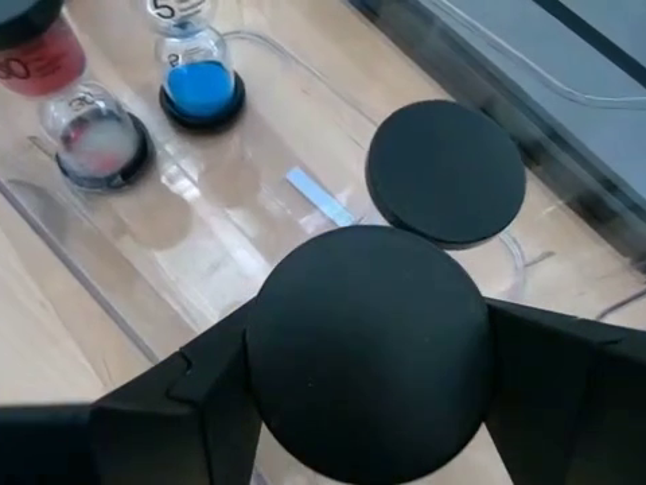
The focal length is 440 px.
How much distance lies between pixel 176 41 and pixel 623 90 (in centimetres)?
160.5

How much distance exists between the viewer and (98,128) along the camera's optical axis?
20.6cm

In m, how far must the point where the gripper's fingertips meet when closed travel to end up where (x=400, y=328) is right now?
0.031

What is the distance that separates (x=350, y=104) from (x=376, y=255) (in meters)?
0.190

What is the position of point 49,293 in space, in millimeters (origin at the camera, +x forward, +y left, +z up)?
(208, 130, -24)

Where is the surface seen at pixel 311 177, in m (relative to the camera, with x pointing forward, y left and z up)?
(0.237, 0.006, 0.035)

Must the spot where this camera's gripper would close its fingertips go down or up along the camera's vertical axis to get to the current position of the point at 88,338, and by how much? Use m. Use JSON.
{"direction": "down", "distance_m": 0.026}

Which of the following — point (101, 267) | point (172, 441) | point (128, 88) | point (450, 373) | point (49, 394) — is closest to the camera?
point (172, 441)

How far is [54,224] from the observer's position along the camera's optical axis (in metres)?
0.219

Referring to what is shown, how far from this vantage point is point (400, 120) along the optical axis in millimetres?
130

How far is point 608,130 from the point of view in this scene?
24.3 centimetres

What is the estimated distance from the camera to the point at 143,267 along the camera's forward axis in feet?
0.705

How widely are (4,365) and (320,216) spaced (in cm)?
16.1

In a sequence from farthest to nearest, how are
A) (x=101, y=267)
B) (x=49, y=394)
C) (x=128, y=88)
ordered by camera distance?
(x=128, y=88)
(x=101, y=267)
(x=49, y=394)

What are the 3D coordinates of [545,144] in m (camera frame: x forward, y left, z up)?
(0.245, -0.126, 0.055)

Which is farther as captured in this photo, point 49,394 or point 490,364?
point 49,394

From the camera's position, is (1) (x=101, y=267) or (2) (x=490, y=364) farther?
(1) (x=101, y=267)

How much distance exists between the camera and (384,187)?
0.401ft

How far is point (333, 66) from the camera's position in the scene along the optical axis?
263mm

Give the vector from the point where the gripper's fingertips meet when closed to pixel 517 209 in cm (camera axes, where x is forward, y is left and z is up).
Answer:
(1.4, -4.4, 2.7)

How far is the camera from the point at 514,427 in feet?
0.254

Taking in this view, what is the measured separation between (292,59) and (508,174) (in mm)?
179

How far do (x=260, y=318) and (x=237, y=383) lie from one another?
0.040 ft

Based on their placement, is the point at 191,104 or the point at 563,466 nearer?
the point at 563,466

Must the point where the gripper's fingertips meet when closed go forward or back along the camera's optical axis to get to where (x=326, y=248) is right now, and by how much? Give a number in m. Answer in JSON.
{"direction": "back", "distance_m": 0.025}

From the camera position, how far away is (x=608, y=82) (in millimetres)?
1379

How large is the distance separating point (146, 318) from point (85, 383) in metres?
0.037
